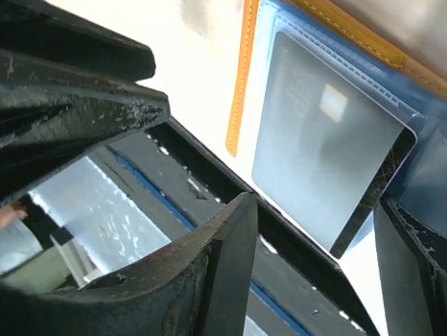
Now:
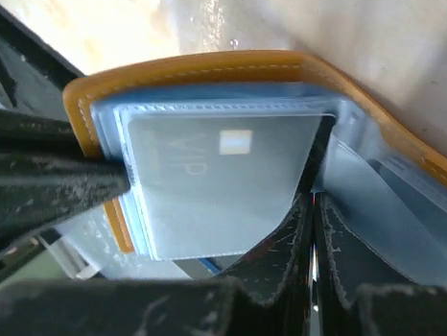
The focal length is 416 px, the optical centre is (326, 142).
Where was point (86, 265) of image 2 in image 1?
[94, 267]
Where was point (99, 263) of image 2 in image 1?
[108, 265]
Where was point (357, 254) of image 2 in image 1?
on the gripper
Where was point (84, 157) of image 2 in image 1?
moved
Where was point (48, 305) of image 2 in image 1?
on the gripper
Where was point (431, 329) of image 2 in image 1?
on the gripper
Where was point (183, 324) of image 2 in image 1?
on the gripper
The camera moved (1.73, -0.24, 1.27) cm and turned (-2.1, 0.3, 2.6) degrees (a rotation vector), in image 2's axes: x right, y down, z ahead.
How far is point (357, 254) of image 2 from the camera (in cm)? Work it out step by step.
Same point in image 1: it moves with the camera, so can't triangulate
Depth: about 8.8 cm
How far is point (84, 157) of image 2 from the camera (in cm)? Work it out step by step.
Same point in image 1: it moved, so can't triangulate
Depth: about 10.7 cm
